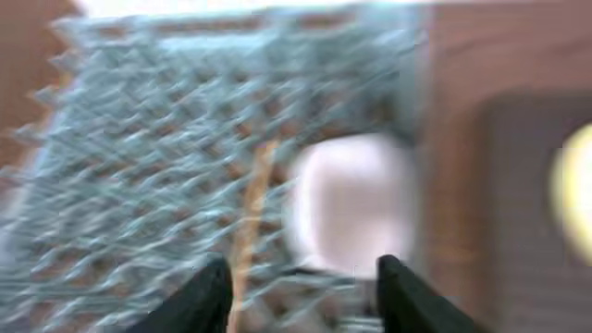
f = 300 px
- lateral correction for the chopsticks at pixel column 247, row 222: left
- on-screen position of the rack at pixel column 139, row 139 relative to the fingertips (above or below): above
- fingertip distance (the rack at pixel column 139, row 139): 37.5 cm
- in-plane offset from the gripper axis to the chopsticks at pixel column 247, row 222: 5.5 cm left, 12.5 cm down
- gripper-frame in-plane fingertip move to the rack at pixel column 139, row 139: 21.1 cm left, 6.9 cm down
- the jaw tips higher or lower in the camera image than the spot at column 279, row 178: lower
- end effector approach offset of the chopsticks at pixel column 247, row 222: 19.5 cm
